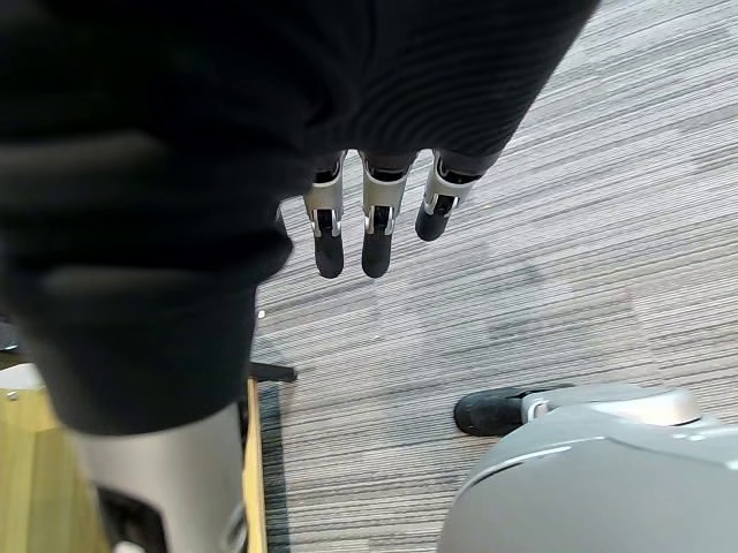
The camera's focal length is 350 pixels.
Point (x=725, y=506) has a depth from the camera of 8.4 centimetres.
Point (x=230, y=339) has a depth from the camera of 5.7 centimetres.
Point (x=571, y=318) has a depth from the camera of 51.7 centimetres.
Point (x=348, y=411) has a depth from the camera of 60.3 centimetres.
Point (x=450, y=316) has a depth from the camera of 58.0 centimetres.
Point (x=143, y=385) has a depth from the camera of 5.1 centimetres.
